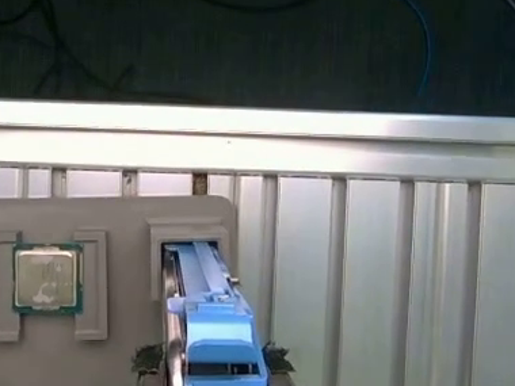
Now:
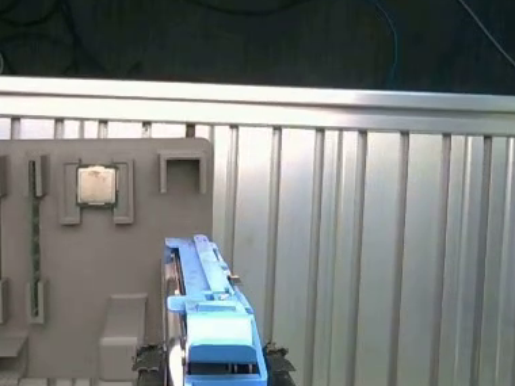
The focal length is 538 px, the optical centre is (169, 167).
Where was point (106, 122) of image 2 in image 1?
[64, 171]
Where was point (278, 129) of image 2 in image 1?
[340, 180]
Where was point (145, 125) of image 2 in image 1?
[127, 175]
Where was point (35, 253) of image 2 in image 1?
out of view
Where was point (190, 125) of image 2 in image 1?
[198, 174]
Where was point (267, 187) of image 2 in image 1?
[323, 274]
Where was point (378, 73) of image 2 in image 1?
[409, 79]
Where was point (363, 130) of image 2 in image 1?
[475, 182]
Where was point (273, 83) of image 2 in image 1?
[287, 90]
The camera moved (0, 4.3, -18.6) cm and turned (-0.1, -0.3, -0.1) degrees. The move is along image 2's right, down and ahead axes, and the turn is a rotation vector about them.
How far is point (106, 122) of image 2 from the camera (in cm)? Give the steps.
In image 1: (64, 171)
Lens distortion: small
Corrected for the turn = (64, 171) rotated by (0.1, 0.3, 0.1) degrees = (67, 170)
Shift in y = 170 - 122 = 48 px
Pixels from centre = 170 - 167 = 3 px
Depth = (focal length · move down - pixels from centre · move ahead) / shift = (538 · 4.3 - 3 · (-18.6)) / 48 = (2313.4 - (-55.8)) / 48 = 2369.2 / 48 = 49.4 cm
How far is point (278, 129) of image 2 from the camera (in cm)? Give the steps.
In image 1: (340, 180)
Lens distortion: small
Corrected for the turn = (340, 180) rotated by (0.1, 0.3, 0.1) degrees = (343, 179)
Shift in x = 343 - 278 = 65 px
Pixels from centre = 343 - 169 = 174 px
Depth = (focal length · move right - pixels from centre · move ahead) / shift = (538 · 0 - 174 · (-18.6)) / 65 = (0 - (-3236.4)) / 65 = 3236.4 / 65 = 49.8 cm
